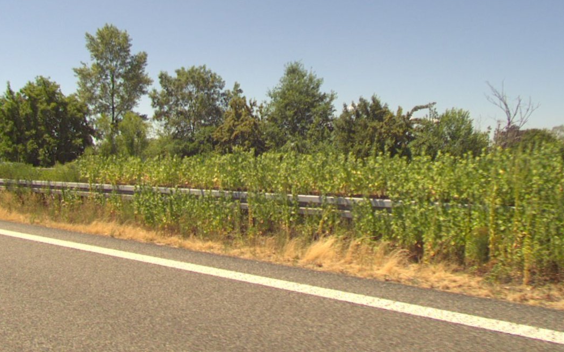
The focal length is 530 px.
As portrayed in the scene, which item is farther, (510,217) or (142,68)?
(142,68)

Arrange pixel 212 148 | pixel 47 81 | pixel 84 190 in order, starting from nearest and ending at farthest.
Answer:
pixel 84 190 → pixel 212 148 → pixel 47 81

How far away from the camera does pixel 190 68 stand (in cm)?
4538

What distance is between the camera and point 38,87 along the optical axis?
56919mm

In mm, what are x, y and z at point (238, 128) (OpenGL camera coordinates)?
(-3064, 3185, -36909)

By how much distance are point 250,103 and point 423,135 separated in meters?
13.6

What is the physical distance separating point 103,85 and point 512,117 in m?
40.1

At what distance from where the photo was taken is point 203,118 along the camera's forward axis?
4263 centimetres

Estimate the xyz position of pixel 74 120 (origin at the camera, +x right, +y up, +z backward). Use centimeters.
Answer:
(-2228, 581, -5522)

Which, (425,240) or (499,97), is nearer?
(425,240)

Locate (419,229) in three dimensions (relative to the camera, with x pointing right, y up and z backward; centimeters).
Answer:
(178, -68, -734)

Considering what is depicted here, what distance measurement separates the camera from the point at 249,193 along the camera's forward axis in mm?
9414

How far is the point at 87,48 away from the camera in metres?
54.3

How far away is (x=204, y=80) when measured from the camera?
43.5m

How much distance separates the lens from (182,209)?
941cm

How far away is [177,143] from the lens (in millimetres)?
41190

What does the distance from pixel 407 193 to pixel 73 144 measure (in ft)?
169

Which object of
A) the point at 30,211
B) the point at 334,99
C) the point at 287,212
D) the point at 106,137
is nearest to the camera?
the point at 287,212

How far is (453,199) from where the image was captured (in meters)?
7.28

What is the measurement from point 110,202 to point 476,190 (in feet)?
24.4

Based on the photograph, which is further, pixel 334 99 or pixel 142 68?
pixel 142 68

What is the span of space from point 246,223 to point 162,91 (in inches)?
1349

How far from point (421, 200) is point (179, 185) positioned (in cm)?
528
